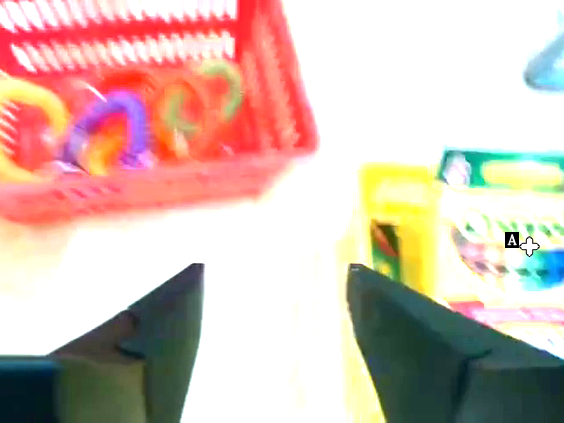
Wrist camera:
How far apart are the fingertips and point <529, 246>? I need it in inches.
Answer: Roughly 4.1 in
